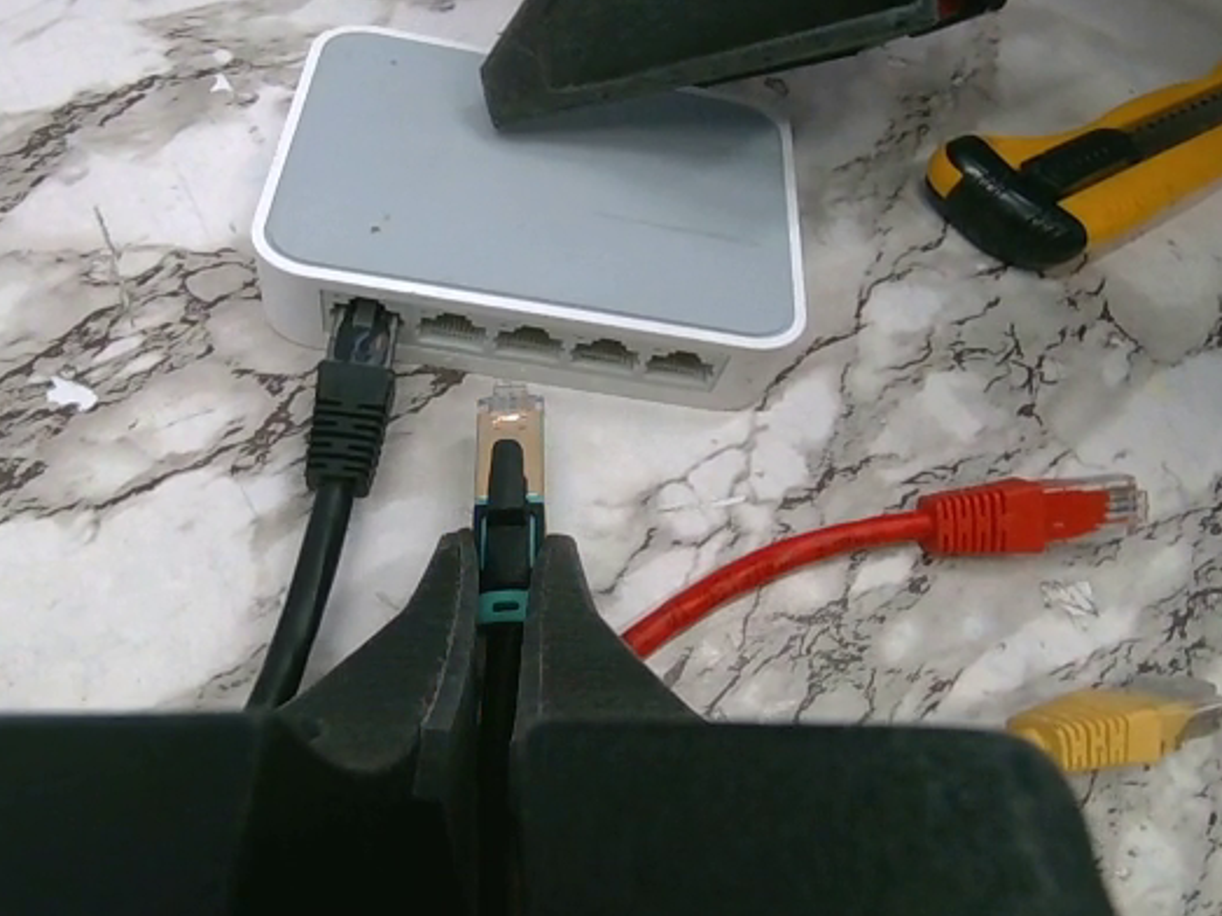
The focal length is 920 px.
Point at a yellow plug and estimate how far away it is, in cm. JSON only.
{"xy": [1115, 723], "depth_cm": 14.6}
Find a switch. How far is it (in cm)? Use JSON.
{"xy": [529, 220], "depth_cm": 17.4}
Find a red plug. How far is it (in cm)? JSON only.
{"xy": [1029, 508], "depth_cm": 17.1}
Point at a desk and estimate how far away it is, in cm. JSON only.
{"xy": [12, 547], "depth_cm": 15.0}
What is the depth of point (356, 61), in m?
0.187
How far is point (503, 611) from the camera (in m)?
0.126
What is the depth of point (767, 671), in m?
0.160
